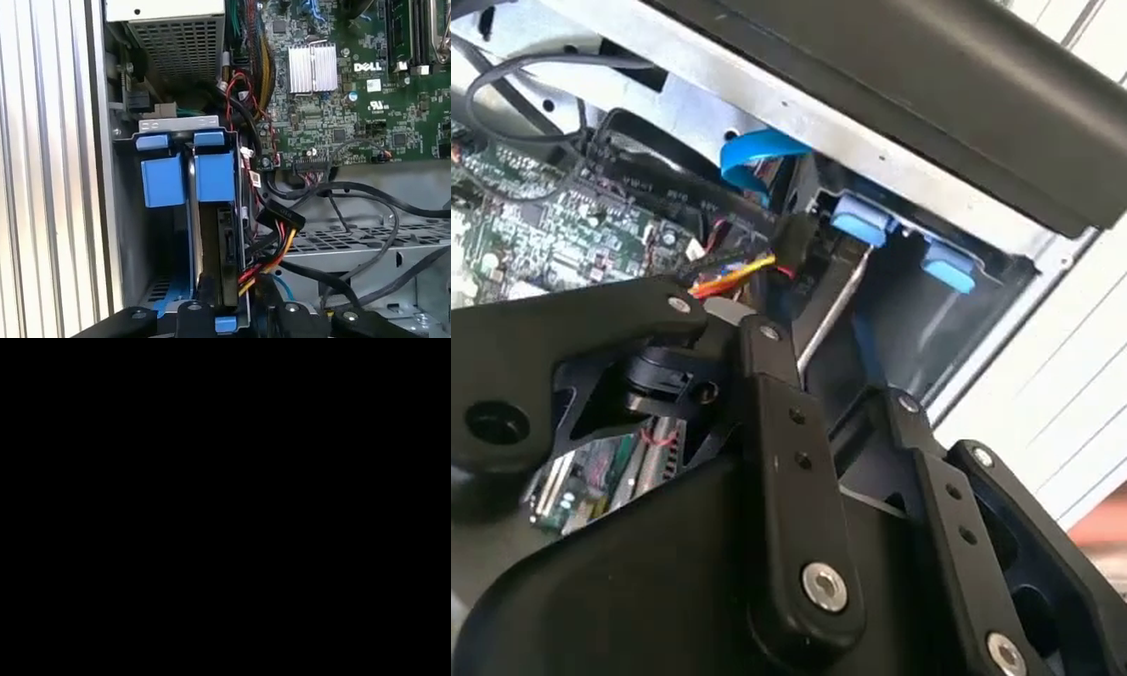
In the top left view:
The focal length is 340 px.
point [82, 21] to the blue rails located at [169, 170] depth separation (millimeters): 154
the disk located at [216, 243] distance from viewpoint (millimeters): 192
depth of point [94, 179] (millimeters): 340
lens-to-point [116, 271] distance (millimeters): 175
